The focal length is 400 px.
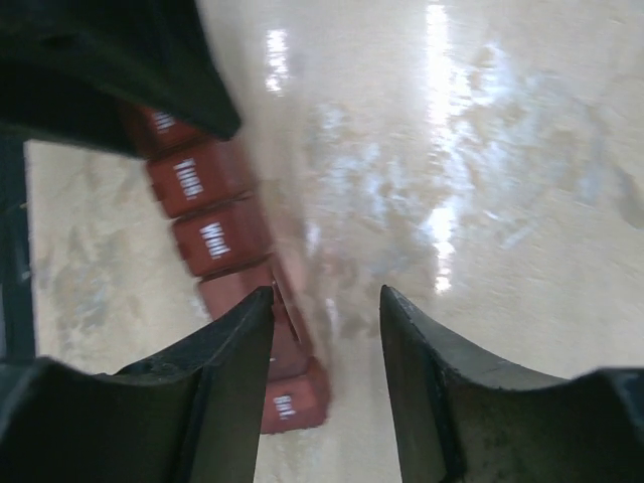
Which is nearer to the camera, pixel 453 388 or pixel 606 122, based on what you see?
pixel 453 388

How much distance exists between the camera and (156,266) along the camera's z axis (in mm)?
225

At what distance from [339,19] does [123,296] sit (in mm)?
194

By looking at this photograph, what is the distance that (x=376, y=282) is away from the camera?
204 mm

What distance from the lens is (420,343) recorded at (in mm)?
92

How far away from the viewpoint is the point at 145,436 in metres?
0.051

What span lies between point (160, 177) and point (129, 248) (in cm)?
7.9

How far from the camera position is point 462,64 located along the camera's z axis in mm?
194

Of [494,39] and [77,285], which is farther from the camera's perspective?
[77,285]

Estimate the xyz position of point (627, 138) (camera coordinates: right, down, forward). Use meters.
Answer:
(0.139, -0.051, 0.183)

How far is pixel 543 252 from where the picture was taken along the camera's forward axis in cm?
19.1

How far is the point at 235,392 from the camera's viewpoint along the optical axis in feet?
0.288

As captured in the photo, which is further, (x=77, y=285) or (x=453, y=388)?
(x=77, y=285)

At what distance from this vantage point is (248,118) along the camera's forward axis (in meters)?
0.213

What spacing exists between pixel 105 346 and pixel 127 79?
6.89 inches

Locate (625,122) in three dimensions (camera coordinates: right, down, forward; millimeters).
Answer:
(138, -59, 183)

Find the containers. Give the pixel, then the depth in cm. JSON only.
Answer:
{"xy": [216, 242], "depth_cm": 17.1}

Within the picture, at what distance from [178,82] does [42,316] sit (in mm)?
188
